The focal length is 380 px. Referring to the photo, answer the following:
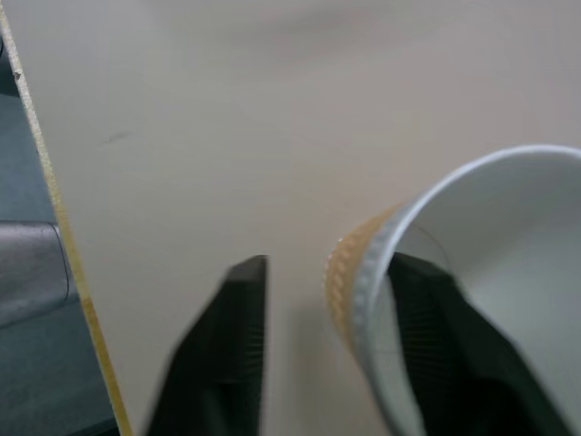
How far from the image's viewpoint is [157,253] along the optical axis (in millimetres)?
142

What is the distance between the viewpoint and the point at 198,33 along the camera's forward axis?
0.491 ft

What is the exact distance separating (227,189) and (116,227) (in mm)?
44

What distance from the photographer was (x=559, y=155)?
7.3cm

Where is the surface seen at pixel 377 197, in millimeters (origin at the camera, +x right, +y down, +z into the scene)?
(36, -8, 156)

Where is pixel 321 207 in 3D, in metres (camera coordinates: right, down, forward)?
(0.013, -0.004, 0.152)

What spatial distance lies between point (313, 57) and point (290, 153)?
0.140 ft

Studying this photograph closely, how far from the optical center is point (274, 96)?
0.153 meters

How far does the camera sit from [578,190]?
0.265 ft

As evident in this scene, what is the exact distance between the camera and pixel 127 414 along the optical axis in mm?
136

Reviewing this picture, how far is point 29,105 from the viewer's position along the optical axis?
13.7cm

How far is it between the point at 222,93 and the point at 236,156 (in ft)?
0.087

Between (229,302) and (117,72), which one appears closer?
(229,302)

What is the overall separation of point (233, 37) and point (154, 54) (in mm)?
33

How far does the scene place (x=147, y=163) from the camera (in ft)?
0.470

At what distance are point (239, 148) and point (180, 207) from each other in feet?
0.107

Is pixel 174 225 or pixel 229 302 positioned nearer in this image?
pixel 229 302

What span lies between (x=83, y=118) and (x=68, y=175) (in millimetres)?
23

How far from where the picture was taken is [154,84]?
5.73 inches

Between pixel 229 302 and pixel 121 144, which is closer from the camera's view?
pixel 229 302

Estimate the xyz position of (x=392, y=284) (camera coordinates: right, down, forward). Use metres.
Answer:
(0.025, 0.016, 0.089)
